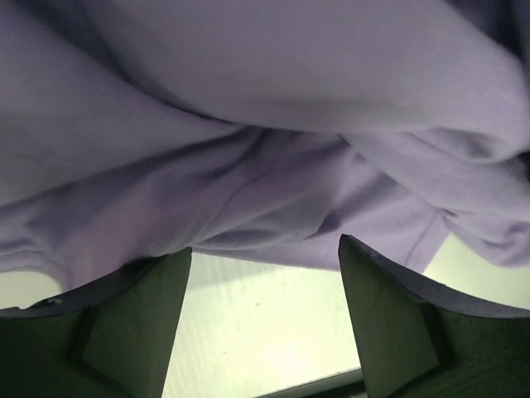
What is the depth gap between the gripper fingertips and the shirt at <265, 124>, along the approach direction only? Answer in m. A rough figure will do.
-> 0.02 metres
